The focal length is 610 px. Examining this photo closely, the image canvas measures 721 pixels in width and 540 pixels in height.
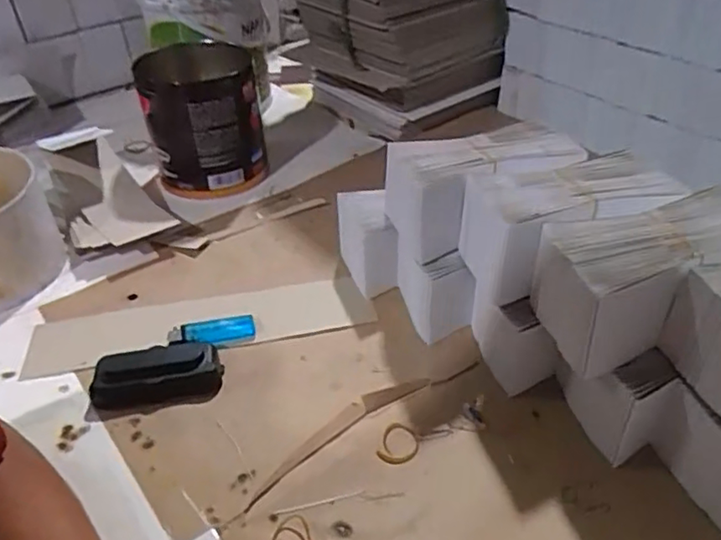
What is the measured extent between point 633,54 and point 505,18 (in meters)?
0.207

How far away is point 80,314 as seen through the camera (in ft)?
2.054

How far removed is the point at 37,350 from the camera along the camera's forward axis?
1.904 feet

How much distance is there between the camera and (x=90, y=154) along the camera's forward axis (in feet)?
2.560

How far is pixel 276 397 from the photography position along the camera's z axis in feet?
1.740

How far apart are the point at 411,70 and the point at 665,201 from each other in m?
0.457

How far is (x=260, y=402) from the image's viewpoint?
0.525 metres

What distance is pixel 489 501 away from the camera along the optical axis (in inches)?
17.44

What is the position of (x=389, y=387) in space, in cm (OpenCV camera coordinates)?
(2.5, 10.0, 52.0)

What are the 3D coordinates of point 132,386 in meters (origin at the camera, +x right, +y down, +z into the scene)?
(-0.195, 0.099, 0.523)

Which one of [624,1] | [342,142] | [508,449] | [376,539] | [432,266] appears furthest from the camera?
[342,142]

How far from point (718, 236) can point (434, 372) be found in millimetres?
248

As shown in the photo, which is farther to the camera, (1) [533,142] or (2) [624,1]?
(2) [624,1]

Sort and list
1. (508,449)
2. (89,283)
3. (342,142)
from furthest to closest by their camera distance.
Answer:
(342,142) → (89,283) → (508,449)

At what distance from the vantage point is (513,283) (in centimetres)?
50.1

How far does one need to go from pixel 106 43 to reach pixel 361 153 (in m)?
0.526

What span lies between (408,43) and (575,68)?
0.761ft

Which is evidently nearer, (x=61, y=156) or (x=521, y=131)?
(x=521, y=131)

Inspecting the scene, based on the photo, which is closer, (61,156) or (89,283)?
(89,283)

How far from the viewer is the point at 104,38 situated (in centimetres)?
105.5

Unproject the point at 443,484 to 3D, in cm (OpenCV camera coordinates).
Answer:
(6.2, 16.0, 45.8)

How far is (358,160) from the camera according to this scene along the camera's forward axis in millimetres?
850

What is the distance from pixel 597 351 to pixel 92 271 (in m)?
0.539
